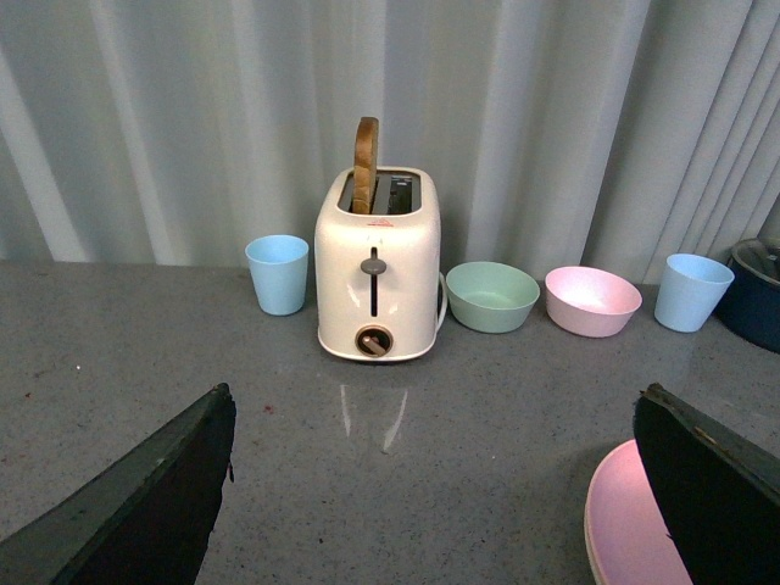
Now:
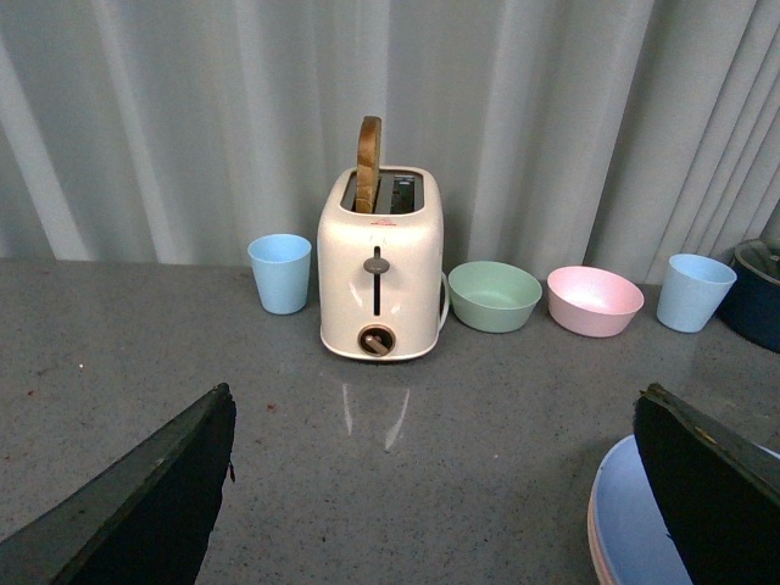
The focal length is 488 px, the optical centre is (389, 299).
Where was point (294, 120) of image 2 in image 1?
[291, 120]
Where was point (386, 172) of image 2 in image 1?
[384, 173]
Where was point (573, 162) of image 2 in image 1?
[570, 162]
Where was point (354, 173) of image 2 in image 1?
[351, 174]
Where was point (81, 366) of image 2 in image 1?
[78, 367]
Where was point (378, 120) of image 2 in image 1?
[375, 120]
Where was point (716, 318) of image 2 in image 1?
[713, 318]
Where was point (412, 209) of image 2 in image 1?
[409, 209]
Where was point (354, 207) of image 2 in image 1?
[351, 208]
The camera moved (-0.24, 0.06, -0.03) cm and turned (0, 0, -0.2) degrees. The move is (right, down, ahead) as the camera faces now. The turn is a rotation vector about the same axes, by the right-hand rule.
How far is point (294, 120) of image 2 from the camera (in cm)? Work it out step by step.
Match in image 1: (291, 120)
Lens distortion: small
Without the rotation = (291, 120) rotated by (0, 0, 0.2) degrees = (292, 120)
Shift in x = 292 - 294 = -2 px, too small to triangulate
Depth by eye ~ 62.7 cm
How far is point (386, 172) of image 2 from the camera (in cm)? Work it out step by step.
Match in image 1: (384, 173)
Lens distortion: small
Without the rotation = (384, 173) rotated by (0, 0, 0.2) degrees = (384, 173)
Shift in x = 384 - 386 = -2 px, too small to triangulate
Depth by eye ~ 63.5 cm
